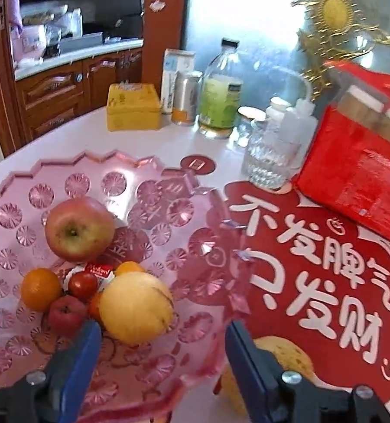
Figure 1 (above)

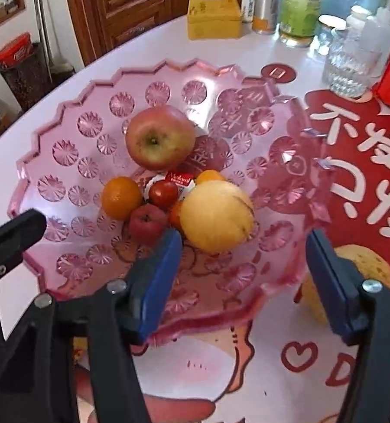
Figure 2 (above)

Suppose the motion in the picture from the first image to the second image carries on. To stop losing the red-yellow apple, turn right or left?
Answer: right
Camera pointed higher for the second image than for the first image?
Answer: no
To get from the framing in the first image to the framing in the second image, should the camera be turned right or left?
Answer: left
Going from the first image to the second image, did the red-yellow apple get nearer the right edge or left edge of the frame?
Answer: right edge
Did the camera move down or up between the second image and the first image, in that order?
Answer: up
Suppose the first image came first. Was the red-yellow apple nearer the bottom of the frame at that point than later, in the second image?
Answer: yes
